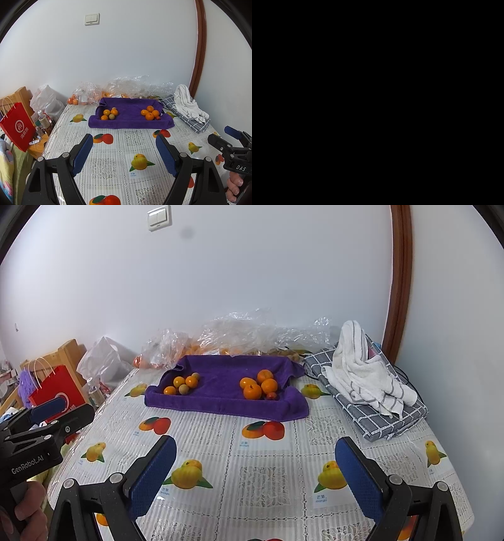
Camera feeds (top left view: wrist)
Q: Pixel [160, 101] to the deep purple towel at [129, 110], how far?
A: 23.8 centimeters
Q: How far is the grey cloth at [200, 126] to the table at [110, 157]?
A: 45.9 centimeters
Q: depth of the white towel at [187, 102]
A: 46.9 centimeters
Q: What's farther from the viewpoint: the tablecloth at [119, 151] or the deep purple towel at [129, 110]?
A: The deep purple towel
